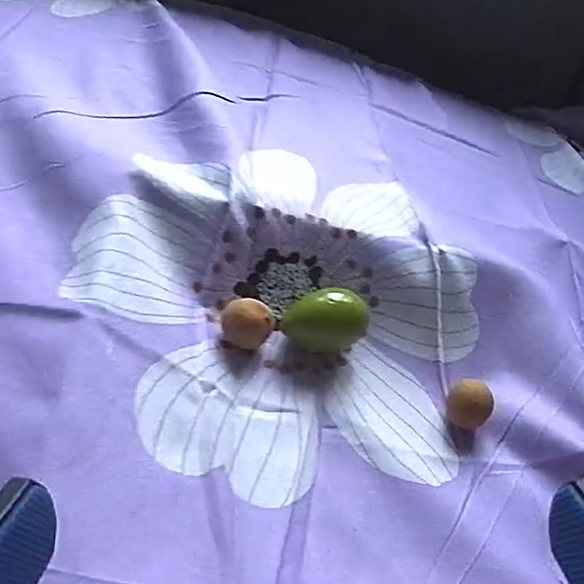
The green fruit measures 1.7 inches across.
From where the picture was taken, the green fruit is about 11.8 inches away.
